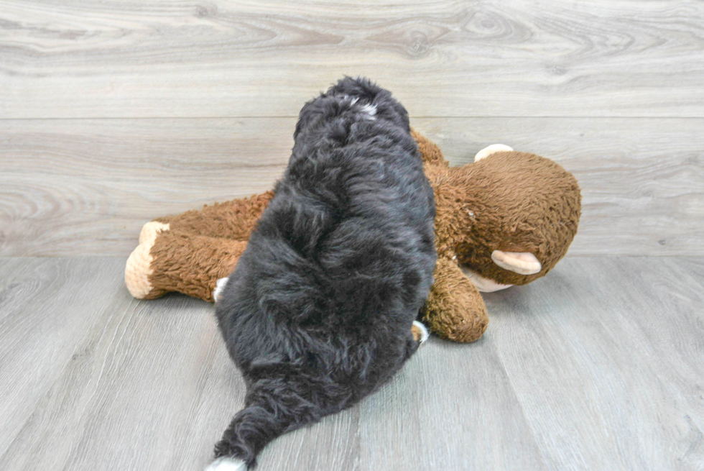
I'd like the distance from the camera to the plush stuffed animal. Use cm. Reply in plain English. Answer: It's about 71.3 cm away.
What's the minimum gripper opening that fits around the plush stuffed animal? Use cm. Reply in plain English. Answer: 22.4 cm or so.
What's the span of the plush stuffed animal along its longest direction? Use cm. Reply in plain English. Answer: I'd say 50.0 cm.
